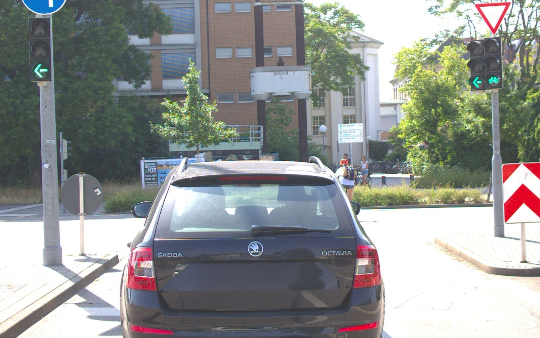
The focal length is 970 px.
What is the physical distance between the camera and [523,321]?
889cm

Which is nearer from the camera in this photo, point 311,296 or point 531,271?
point 311,296

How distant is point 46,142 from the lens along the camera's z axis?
55628 mm

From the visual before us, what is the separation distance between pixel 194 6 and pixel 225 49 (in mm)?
4262

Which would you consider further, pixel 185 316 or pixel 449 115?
pixel 449 115

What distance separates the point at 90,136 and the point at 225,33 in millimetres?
28839

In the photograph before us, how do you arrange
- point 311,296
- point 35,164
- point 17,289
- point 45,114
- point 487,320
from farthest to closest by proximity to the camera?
point 35,164 → point 45,114 → point 17,289 → point 487,320 → point 311,296

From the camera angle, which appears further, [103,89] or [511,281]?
[103,89]

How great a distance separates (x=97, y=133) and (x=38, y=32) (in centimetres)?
610

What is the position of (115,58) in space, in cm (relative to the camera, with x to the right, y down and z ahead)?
(-833, -589, 5250)

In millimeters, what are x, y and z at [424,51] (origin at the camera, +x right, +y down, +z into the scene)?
(12258, -9307, 77274)

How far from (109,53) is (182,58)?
26264mm

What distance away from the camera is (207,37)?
77939mm

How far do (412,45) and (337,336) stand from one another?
243 ft

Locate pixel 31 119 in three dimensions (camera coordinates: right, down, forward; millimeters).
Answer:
(-12092, -2479, 49313)

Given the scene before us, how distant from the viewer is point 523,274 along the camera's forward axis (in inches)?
471

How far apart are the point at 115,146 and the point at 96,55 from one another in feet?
26.9

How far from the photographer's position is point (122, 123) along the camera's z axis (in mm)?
52258

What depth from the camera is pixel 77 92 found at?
54802mm

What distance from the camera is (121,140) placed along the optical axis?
51.9 meters

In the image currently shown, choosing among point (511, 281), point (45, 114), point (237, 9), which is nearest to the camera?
point (511, 281)

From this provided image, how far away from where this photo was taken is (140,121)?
59369 mm

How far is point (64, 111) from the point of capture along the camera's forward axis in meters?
50.6
